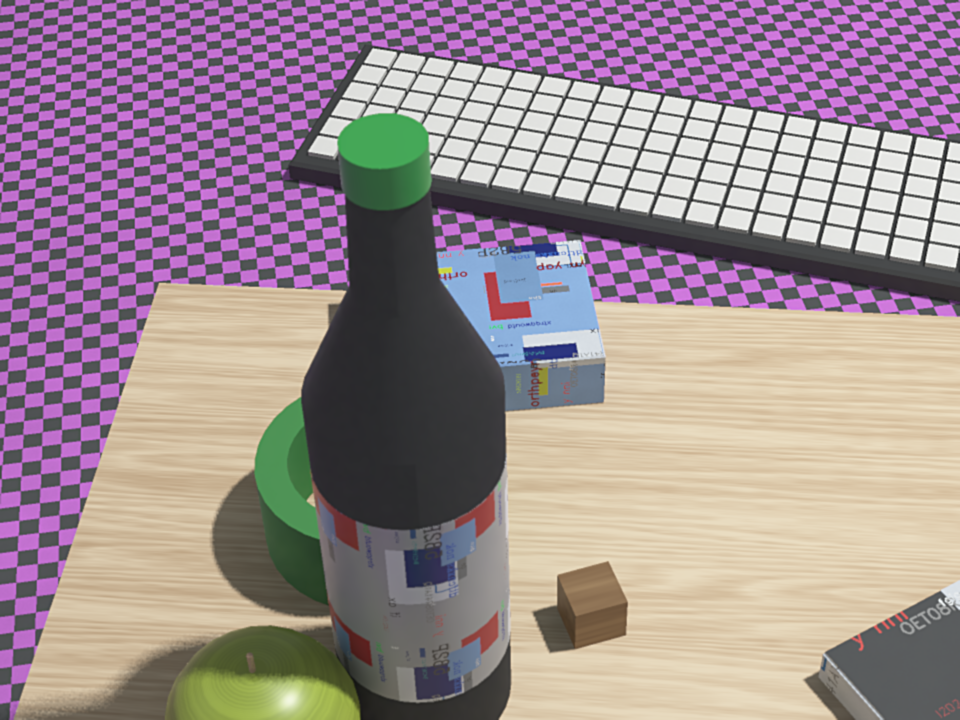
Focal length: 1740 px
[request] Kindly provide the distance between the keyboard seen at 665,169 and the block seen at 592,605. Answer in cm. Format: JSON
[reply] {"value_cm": 33.1}
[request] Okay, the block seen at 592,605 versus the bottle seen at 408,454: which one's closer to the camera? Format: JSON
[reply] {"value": "bottle"}
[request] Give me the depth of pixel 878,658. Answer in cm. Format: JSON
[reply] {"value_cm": 75.7}
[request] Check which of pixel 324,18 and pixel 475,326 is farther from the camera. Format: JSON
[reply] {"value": "pixel 324,18"}
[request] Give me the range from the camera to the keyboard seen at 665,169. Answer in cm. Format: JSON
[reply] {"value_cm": 101.3}
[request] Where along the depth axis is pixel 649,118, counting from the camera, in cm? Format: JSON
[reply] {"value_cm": 104.4}
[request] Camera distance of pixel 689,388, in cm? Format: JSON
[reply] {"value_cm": 90.3}
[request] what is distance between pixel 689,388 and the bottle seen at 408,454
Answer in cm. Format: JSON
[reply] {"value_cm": 31.7}
